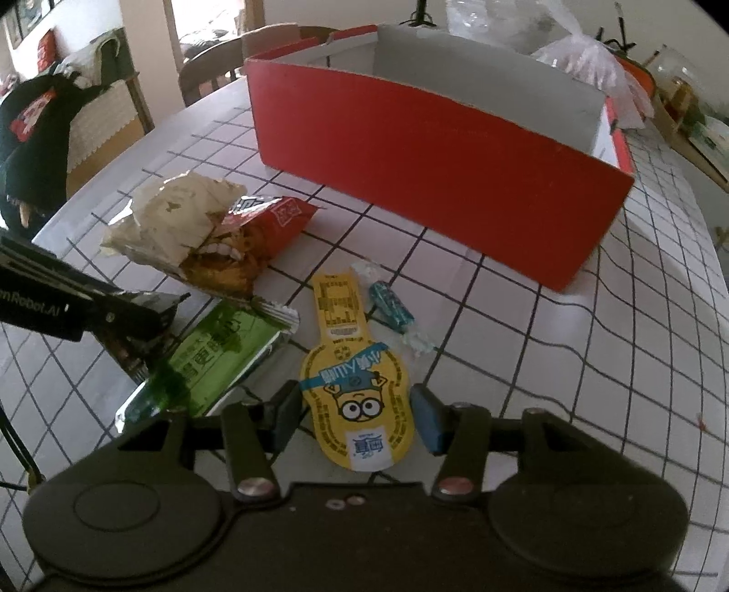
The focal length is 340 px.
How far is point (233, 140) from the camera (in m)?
0.319
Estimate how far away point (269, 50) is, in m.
0.210
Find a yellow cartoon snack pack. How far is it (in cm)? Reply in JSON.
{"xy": [353, 379], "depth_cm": 14.7}
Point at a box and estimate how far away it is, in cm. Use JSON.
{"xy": [479, 142], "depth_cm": 16.0}
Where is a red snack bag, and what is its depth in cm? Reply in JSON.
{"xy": [259, 227], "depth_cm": 18.9}
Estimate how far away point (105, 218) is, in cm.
25.6
